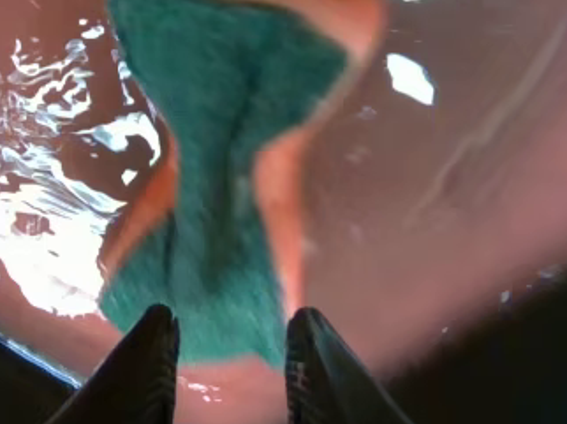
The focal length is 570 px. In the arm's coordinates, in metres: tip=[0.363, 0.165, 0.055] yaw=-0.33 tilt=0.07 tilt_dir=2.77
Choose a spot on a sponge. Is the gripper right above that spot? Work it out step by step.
Sponge: at (236, 245)
Spot straight below the gripper: (237, 248)
Offset right in the picture: about 0.000 m
Offset up in the picture: about 0.000 m
Picture right, in the arm's axes = (cos(yaw), sin(yaw)) = (cos(-0.33), sin(-0.33)) = (0.946, -0.324)
Picture up, in the arm's axes = (-sin(yaw), cos(yaw)) = (0.324, 0.946)
Move = offset right * picture right + offset up * picture up = 0.000 * (0.946, -0.324) + 0.000 * (0.324, 0.946) = (0.000, 0.000) m
Goal = tip + move = (0.363, 0.165) + (0.000, 0.000) = (0.363, 0.165) m
Length of the move = sqrt(0.000^2 + 0.000^2) = 0.000 m
Lined up (within 0.02 m)? 0.000 < 0.02, so yes
